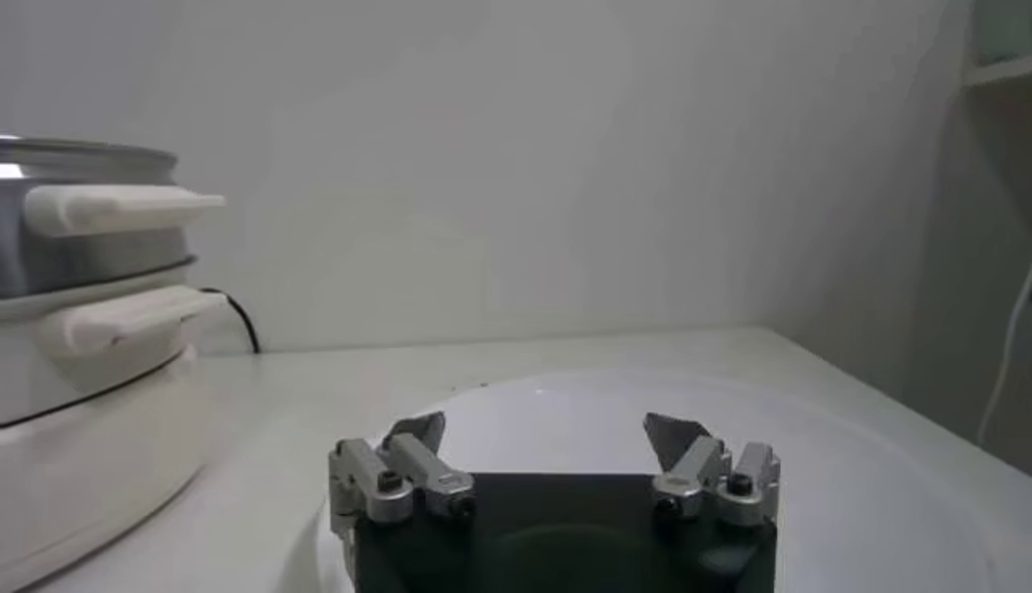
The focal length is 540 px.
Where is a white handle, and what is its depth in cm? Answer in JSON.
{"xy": [70, 210], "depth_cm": 25.1}
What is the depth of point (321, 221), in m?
0.633
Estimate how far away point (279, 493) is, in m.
0.355
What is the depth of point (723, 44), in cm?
59.6
